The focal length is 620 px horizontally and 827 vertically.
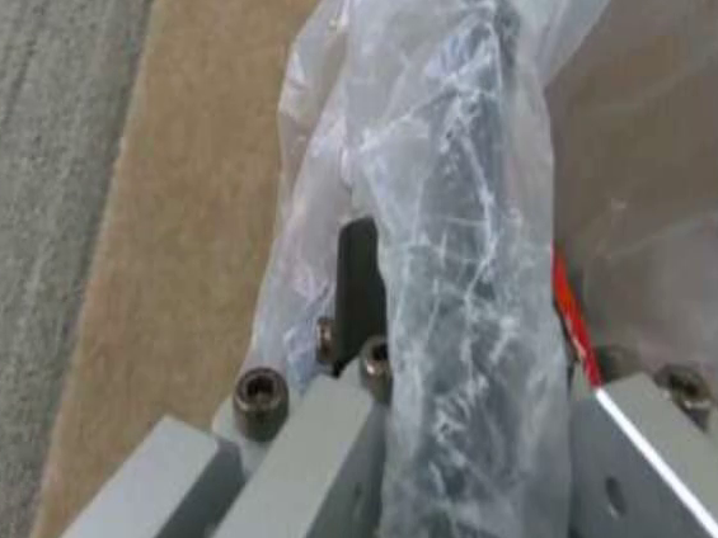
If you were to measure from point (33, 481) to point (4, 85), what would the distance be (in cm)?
26.3

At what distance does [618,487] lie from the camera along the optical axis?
91 millimetres

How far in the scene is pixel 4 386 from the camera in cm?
45.4

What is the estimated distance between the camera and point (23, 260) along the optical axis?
0.487m

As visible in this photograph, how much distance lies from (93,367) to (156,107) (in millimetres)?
181

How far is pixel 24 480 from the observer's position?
17.17 inches

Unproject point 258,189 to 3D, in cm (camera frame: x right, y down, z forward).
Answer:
(-8.6, -5.1, 53.3)

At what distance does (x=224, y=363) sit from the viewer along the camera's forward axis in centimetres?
48.2

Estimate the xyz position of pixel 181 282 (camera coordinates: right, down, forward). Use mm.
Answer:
(-141, 7, 499)

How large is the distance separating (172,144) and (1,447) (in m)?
0.217

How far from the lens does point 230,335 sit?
0.491 metres

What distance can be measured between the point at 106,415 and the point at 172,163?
166 millimetres

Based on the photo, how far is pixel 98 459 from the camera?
448 mm

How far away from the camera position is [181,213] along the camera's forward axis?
0.518m

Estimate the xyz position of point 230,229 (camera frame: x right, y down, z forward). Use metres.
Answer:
(-0.106, -0.025, 0.519)

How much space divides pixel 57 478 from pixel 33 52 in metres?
0.290

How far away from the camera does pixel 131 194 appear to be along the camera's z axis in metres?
0.518

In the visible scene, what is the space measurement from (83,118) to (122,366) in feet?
0.578
